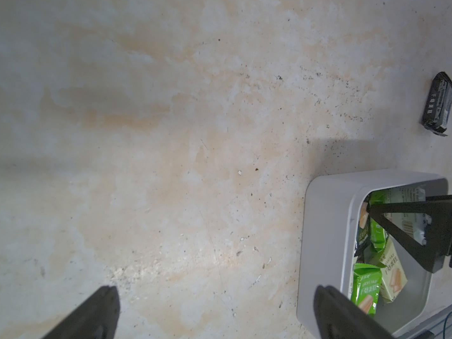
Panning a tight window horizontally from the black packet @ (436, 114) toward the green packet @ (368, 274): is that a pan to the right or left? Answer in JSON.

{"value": "left"}

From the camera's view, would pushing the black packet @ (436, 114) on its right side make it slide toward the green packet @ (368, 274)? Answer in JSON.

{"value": "yes"}

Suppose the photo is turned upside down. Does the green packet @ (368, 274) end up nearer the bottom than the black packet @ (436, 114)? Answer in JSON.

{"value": "no"}

